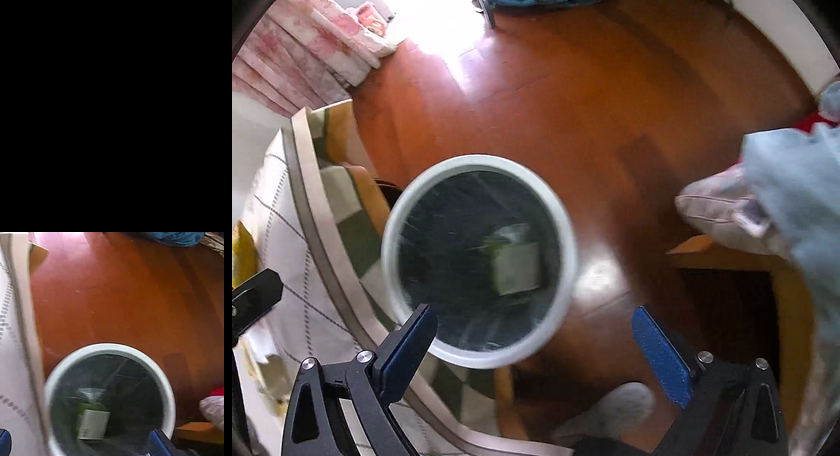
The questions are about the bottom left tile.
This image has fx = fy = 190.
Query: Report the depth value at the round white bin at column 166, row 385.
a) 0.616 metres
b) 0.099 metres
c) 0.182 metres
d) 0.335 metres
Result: d) 0.335 metres
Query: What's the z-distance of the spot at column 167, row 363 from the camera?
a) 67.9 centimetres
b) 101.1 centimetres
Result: a) 67.9 centimetres
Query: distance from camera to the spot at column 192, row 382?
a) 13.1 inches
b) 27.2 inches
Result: b) 27.2 inches
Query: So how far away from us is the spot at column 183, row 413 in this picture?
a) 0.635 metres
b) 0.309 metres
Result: a) 0.635 metres
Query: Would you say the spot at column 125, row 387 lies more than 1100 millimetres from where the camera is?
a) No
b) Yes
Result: a) No
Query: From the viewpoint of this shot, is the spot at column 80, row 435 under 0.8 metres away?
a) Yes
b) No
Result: a) Yes
